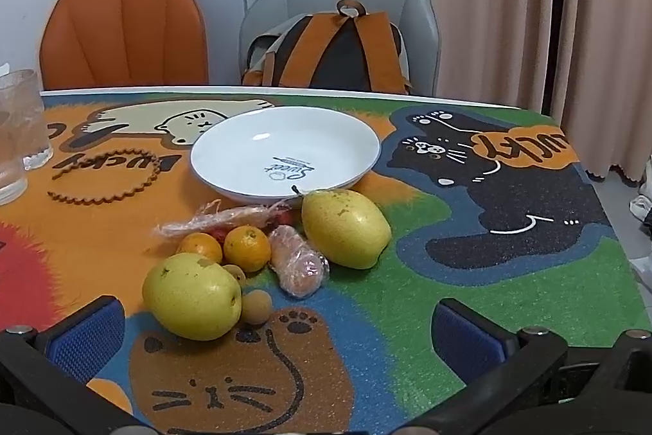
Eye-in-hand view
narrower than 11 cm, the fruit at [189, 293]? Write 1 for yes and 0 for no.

1

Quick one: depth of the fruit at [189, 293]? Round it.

32 cm.

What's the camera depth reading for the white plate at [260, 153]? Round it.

57 cm.

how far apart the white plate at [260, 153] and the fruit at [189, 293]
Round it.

28 cm.

